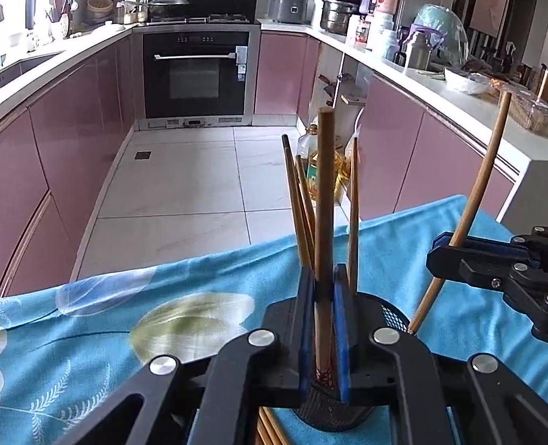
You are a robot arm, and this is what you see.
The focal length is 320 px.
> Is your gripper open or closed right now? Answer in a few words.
Nearly closed, around a stick.
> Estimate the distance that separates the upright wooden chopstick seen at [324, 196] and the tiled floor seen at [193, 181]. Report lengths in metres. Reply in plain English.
I'd say 1.78 meters.
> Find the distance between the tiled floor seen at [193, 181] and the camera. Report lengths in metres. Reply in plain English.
About 1.80 meters from the camera.
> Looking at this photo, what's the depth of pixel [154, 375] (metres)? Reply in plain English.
Somewhere near 0.07 meters.
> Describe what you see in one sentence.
Black gripper fingers hold a wooden stick over a black mesh holder with more sticks on a blue patterned cloth, while another black gripper holds a stick at the right and a kitchen with an oven is behind.
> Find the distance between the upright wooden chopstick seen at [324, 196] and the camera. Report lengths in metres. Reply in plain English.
I'd say 0.11 meters.
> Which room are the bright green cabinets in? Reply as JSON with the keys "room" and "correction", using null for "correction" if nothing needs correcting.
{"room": "kitchen", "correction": "The cabinets are a dusty pink-purple, not bright green."}
